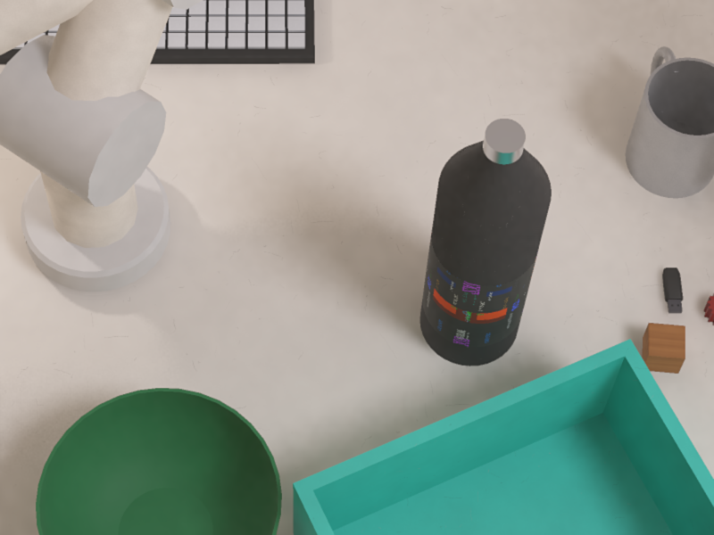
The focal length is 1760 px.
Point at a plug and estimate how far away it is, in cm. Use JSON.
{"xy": [672, 290], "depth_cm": 157.7}
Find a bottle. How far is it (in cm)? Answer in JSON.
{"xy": [484, 246], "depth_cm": 135.2}
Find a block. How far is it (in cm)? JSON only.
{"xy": [664, 347], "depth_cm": 152.5}
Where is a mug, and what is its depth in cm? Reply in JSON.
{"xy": [682, 111], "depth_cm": 164.9}
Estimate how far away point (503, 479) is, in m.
1.495
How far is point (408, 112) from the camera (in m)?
1.667
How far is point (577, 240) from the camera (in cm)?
160.8
